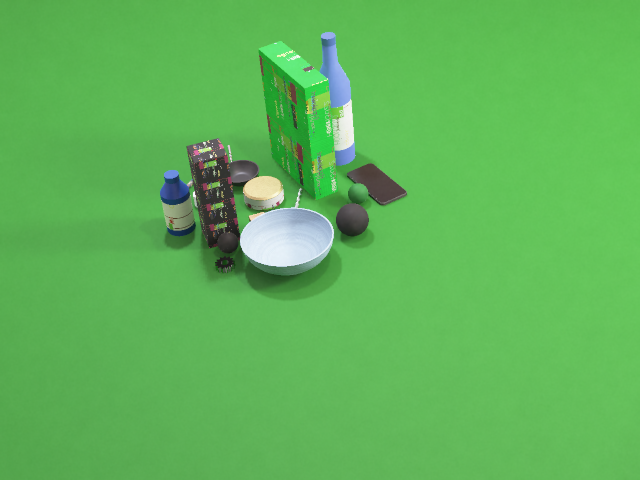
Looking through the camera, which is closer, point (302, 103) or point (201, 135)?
point (302, 103)

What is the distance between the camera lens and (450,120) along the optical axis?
8.637 feet

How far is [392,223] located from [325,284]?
22.6 cm

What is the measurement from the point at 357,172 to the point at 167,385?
2.296 ft

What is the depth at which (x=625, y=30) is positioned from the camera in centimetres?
289.1

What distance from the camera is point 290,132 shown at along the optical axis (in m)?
2.42

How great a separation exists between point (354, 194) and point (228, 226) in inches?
10.78

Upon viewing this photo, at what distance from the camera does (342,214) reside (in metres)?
2.29

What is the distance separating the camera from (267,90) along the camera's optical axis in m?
2.44

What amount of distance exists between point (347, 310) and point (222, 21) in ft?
4.05

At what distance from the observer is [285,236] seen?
7.631 feet

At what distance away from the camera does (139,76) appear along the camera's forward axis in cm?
290.6

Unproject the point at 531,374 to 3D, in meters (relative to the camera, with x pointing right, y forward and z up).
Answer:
(0.366, 1.987, -0.233)

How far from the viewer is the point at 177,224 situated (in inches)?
92.70

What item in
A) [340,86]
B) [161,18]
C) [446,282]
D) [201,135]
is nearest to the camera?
[446,282]

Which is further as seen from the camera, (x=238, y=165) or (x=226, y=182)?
(x=238, y=165)

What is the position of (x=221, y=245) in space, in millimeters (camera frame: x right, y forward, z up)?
(-197, 2292, -11)

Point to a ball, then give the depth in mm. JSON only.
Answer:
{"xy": [227, 242], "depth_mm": 2288}
